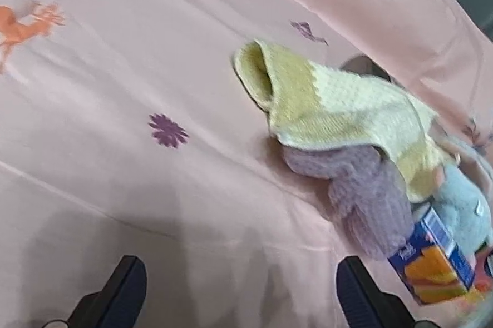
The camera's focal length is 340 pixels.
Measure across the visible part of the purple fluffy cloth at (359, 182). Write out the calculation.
True size ≈ 4.4 cm
Endpoints: (331, 206), (388, 159)
Size in pixels = √((388 − 331)² + (206 − 159)²) = 74 px
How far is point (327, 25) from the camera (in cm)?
47.4
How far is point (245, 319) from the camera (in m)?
0.156
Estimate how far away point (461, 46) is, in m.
0.533
